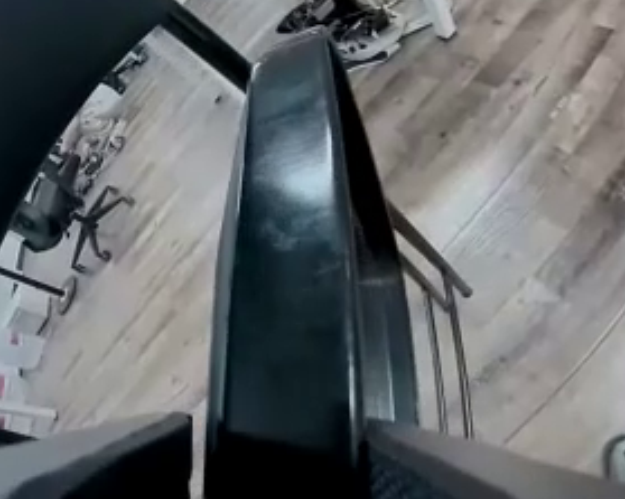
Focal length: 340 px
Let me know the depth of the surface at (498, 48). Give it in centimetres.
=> 96.9 cm.
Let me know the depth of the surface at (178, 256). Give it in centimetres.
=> 145.0 cm.
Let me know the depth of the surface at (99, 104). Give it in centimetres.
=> 255.4 cm.
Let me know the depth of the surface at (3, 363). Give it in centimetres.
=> 173.5 cm.
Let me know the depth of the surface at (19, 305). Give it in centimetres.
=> 188.8 cm.
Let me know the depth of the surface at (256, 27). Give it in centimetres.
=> 203.9 cm.
